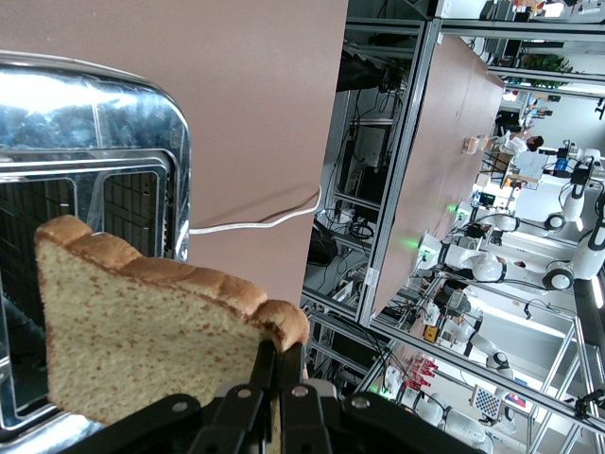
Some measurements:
From this vantage point, how far off is the spot at pixel (449,250)? Tell me briefly. I'd say 2021 millimetres.
From this vantage point, how far off is the spot at pixel (155,206)? Tell me briefly. I'd say 245 millimetres.
From this vantage point, how far off is the spot at pixel (33,104)? Tell me briefly. I'd say 164 millimetres.
From this vantage point, how far off is the spot at pixel (383,257)? Tell me briefly. I'd say 1407 millimetres.
